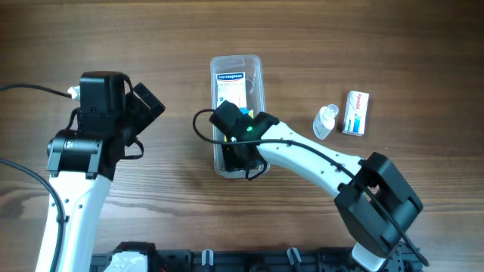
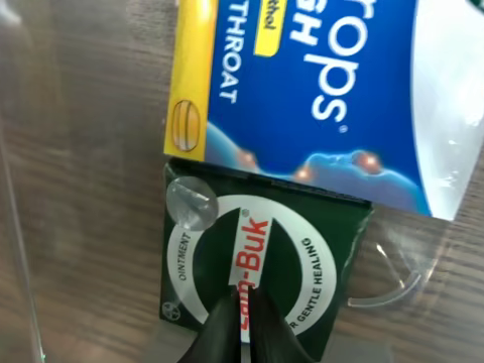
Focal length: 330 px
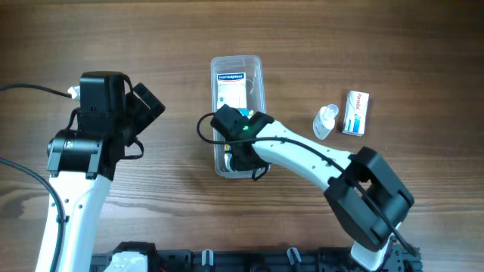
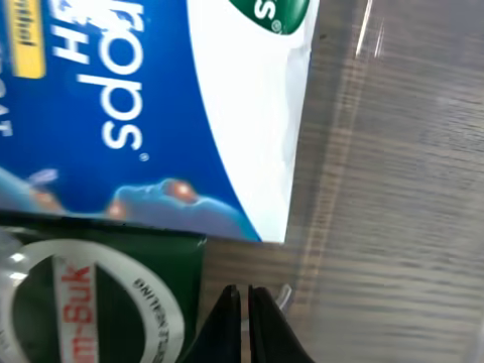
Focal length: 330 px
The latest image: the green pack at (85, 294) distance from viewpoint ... 0.084 m
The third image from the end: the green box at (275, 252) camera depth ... 0.098 m
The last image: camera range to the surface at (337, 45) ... 0.096 m
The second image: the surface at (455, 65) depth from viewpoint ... 0.068 m
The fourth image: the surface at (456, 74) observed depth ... 0.099 m
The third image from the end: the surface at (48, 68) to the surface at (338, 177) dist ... 0.118 m
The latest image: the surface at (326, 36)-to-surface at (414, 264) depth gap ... 0.029 m
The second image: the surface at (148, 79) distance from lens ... 0.122 m
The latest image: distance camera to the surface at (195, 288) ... 0.087 m
